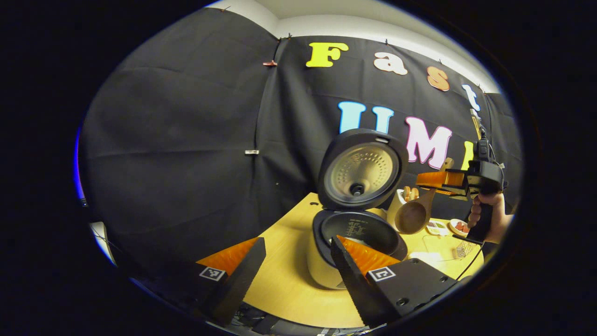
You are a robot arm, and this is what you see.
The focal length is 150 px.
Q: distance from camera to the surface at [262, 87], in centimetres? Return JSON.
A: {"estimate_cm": 86.0}
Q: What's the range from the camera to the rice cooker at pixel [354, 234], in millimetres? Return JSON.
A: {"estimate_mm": 411}
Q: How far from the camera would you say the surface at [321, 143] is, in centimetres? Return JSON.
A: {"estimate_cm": 86.9}
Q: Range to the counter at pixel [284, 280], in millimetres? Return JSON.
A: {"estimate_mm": 279}
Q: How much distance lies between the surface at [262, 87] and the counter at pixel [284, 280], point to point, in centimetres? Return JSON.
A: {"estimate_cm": 115.0}
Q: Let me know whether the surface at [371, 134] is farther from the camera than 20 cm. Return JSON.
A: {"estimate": true}
